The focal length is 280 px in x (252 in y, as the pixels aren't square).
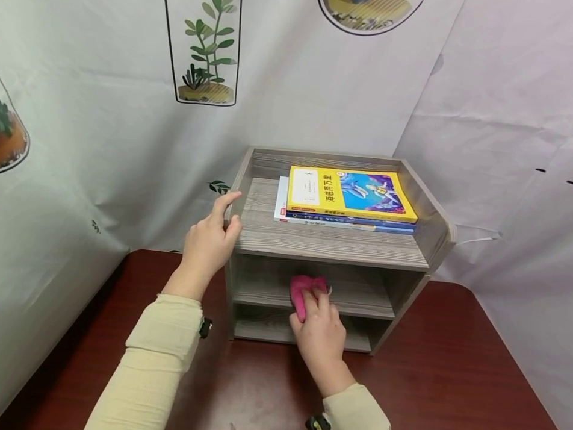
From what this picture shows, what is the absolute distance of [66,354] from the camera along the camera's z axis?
20.89 inches

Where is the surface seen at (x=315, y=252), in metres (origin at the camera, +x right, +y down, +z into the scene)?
(0.045, 0.064, 0.435)

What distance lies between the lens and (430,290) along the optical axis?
79.9cm

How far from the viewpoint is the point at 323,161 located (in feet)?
1.942

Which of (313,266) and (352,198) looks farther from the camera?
(313,266)

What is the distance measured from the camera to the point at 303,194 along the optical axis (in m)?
0.509

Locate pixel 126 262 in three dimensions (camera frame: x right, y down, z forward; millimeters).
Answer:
(-457, 151, 760)

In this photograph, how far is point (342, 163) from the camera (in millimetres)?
592

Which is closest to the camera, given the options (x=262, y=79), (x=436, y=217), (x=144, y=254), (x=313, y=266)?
(x=436, y=217)

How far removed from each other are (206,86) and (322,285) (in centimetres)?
45.3

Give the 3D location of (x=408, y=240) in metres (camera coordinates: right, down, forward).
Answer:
(0.204, 0.047, 0.480)

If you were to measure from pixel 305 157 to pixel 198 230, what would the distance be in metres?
0.312

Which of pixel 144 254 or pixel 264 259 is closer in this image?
pixel 264 259

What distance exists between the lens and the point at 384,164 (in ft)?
1.927

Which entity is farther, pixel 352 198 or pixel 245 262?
pixel 245 262

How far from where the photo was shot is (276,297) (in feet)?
1.733

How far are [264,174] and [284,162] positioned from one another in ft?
0.175

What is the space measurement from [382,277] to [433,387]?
25.2cm

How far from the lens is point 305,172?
57.4 centimetres

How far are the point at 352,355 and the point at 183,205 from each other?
550mm

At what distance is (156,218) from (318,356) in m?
0.538

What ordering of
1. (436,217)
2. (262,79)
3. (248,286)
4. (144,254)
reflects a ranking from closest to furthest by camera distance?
(436,217)
(262,79)
(248,286)
(144,254)

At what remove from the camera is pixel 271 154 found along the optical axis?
58.6cm
